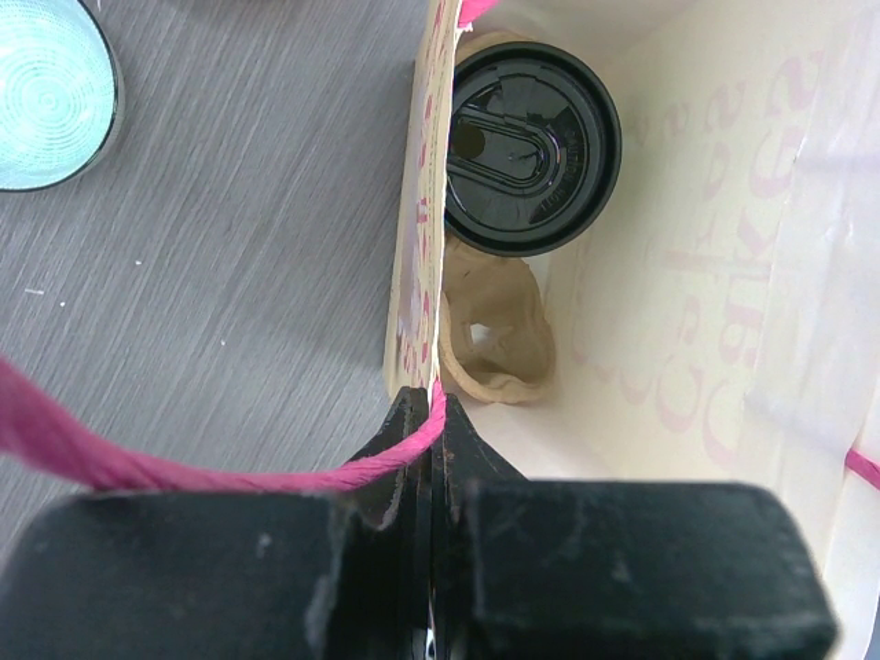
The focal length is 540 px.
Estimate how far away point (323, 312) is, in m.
0.368
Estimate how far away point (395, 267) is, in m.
0.355
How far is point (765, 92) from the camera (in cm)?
19.8
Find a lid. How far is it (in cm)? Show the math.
Location: (532, 164)
Edges: (528, 255), (540, 45)
Size in pixels = sqrt((540 - 528)**2 + (255 - 45)**2) = 210 px
Physical size ~ 9.1 cm
Distance = focal length * physical size / size in pixels = 540 * 9.1 / 210 = 23.4 cm
